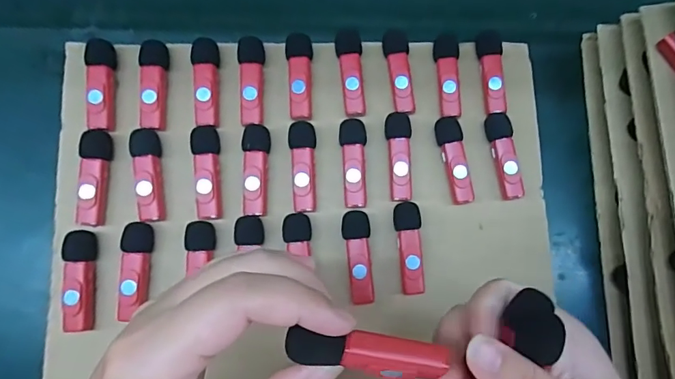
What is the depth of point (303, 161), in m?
0.329
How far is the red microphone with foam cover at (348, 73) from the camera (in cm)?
34.8
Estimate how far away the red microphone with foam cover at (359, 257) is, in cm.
32.9
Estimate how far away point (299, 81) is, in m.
0.337
